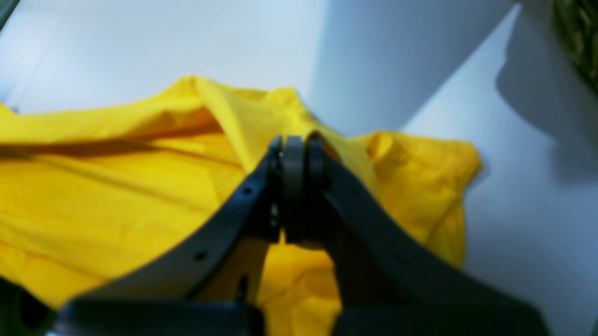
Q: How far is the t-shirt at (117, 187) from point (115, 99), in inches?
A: around 4.5 in
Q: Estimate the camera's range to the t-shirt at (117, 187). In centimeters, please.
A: around 24.9 cm
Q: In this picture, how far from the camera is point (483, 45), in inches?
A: around 9.3 in
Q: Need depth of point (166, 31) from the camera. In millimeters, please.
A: around 312 mm
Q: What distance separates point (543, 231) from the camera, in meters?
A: around 0.189 m
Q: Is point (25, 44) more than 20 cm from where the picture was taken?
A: yes
